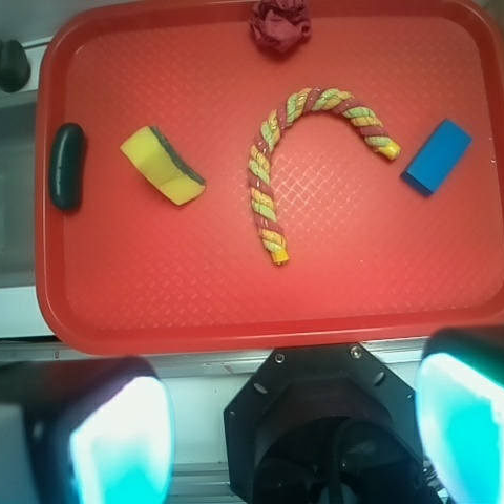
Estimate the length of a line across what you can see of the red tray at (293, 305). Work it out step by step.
True size ≈ 24.1 cm
Edges: (276, 57), (290, 344)
Apparent size = √((290 - 276)² + (344 - 57)²) = 287 px
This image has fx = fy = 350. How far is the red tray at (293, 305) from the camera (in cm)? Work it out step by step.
Distance from the camera = focal length · true size / apparent size = 350 · 24.1 / 287 = 29.4 cm
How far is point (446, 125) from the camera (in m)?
0.278
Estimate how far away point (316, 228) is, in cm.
28.4
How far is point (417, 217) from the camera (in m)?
0.285
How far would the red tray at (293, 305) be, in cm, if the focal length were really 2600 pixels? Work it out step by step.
Distance from the camera = focal length · true size / apparent size = 2600 · 24.1 / 287 = 218.3 cm
